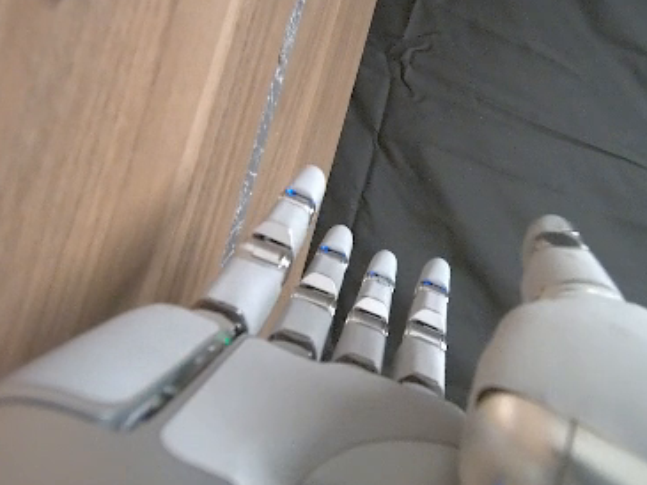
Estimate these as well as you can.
(1) The spot at (151, 55) to the spot at (25, 193), how far, in mm? Write numbers in words.
Solution: Sixty-eight millimetres
(2) I'd like the distance from the camera to the spot at (394, 225). (Unit: mm) Write numbers in words.
Solution: Five hundred forty-one millimetres
(3) Camera distance of the spot at (327, 29), in mm? Write numbers in words.
Solution: Three hundred seventy-eight millimetres
